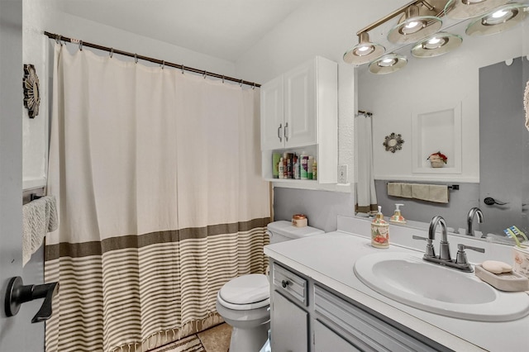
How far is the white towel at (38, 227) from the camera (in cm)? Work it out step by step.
Edge pixels: (25, 204), (25, 265)
Actual size ≈ 22.5 cm
Size in pixels = 265 − 204 = 61 px
Focal length ≈ 240 px
Depth = focal length × actual size ÷ size in pixels = 240 × 22.5 ÷ 61 = 88.5 cm
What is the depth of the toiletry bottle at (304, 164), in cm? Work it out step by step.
Edge pixels: (304, 153), (303, 179)
Actual size ≈ 19.4 cm
Size in pixels = √((304 − 303)² + (179 − 153)²) = 26 px
Depth = focal length × actual size ÷ size in pixels = 240 × 19.4 ÷ 26 = 179.1 cm
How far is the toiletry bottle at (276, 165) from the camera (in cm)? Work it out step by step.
Edge pixels: (276, 152), (276, 178)
Actual size ≈ 21.9 cm
Size in pixels = 178 − 152 = 26 px
Depth = focal length × actual size ÷ size in pixels = 240 × 21.9 ÷ 26 = 202.2 cm
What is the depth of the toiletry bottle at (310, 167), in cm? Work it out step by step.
Edge pixels: (311, 155), (310, 179)
Actual size ≈ 17.1 cm
Size in pixels = √((311 − 310)² + (179 − 155)²) = 24 px
Depth = focal length × actual size ÷ size in pixels = 240 × 17.1 ÷ 24 = 171.0 cm
